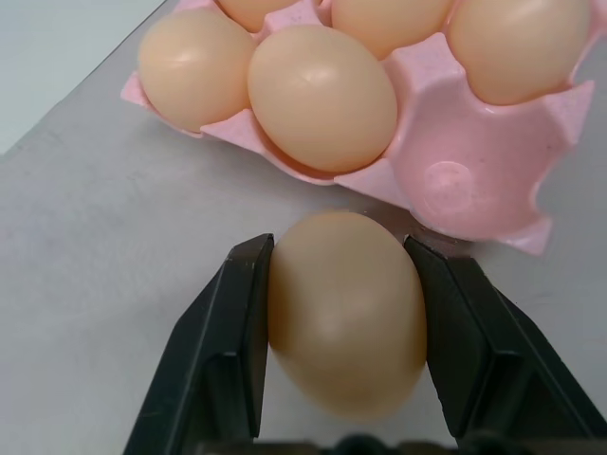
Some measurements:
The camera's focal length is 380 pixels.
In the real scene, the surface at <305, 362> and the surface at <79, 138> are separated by 5 inches, point to point.
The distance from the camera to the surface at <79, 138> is 6 inches.
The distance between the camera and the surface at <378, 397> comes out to 3 inches.
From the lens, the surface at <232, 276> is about 3 inches away.
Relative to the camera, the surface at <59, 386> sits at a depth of 4 inches.
